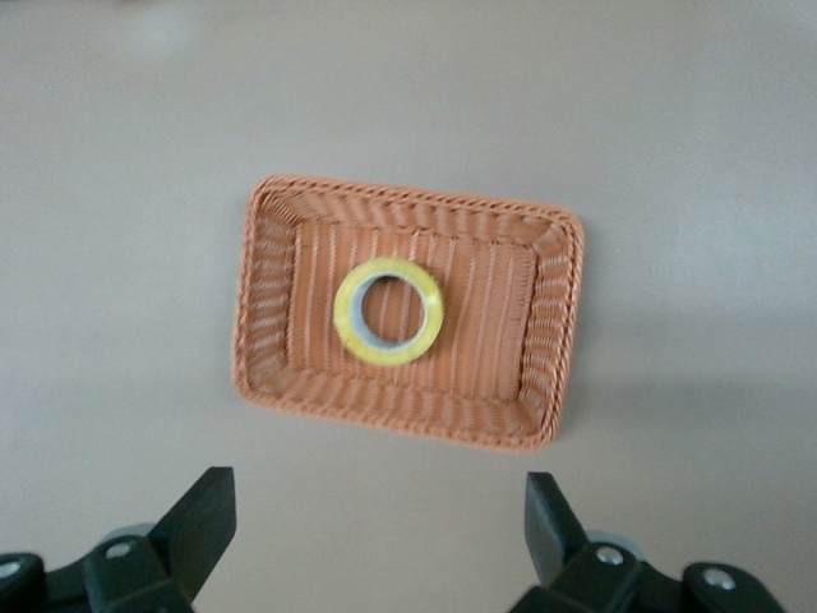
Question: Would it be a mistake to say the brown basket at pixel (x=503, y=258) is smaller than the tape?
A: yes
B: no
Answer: A

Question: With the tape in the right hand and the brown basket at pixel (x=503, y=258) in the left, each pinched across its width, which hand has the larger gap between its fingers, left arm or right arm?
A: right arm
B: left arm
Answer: B

